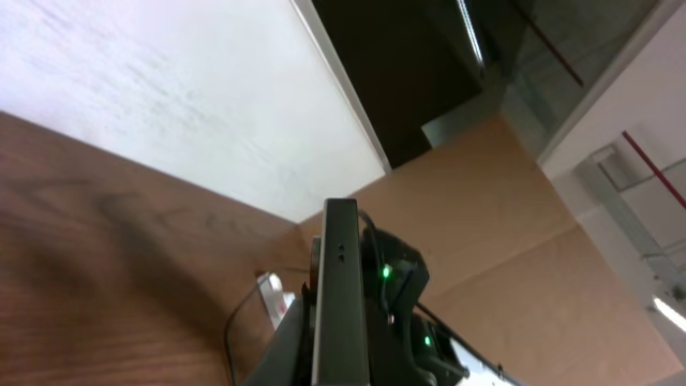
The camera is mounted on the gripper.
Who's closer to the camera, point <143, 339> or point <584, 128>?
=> point <143, 339>
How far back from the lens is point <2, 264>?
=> That's 32.6 centimeters.
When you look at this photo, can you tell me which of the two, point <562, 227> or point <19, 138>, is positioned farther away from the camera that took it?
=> Probably point <562, 227>.
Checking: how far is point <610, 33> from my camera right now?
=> It's 159.8 centimeters away.
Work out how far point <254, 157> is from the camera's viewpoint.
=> I'd estimate 73.2 centimeters.
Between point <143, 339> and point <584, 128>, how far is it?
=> It's about 258.4 centimeters.
